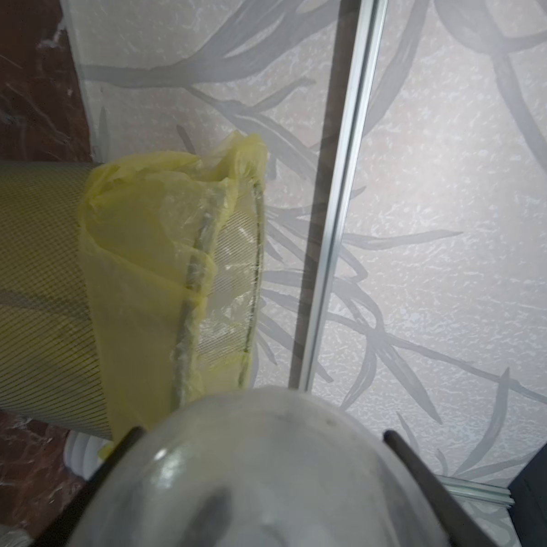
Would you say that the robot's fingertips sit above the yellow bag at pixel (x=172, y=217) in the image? no
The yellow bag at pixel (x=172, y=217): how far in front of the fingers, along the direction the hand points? approximately 10.1 centimetres
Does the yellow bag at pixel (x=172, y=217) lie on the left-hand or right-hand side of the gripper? left
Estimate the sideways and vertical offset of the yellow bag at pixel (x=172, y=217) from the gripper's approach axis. left 5.5 centimetres; up 3.7 centimetres
